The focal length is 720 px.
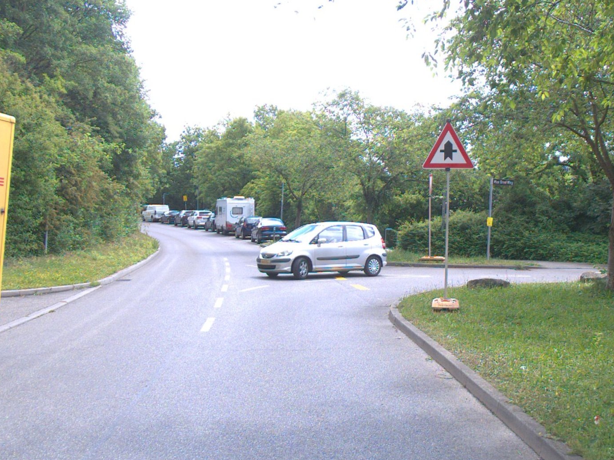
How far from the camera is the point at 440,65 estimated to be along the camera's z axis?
7328 mm

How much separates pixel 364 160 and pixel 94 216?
9642 mm

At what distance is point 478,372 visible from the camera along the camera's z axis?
6.88 m

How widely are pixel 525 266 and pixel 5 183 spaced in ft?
63.1

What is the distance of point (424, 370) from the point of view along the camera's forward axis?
7460mm

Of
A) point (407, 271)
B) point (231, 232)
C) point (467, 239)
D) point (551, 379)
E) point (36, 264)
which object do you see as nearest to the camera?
point (551, 379)

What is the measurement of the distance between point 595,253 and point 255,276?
513 inches

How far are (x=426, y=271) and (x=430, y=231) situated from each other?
26.3 feet

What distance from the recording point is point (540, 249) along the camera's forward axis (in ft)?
88.3

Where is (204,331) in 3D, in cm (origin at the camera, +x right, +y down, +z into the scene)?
(-146, 138, 1034)

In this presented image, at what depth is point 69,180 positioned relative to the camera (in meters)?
21.0

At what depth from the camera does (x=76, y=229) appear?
2387 cm

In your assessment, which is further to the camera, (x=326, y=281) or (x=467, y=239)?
(x=467, y=239)

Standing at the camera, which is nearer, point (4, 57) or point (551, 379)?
point (551, 379)

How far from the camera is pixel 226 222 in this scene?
55.8 metres

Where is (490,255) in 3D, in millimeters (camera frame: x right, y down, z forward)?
(6423, 858, 24925)

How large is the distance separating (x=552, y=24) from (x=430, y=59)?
48.5 inches

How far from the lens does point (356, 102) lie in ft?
88.7

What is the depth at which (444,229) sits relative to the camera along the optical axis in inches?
1189

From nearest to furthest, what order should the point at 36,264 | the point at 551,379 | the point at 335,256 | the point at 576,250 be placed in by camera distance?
the point at 551,379 < the point at 36,264 < the point at 335,256 < the point at 576,250

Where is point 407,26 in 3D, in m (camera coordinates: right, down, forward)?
(1.05, -2.03, 7.44)

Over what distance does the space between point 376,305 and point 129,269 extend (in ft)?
32.8

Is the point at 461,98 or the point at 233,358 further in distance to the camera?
the point at 461,98
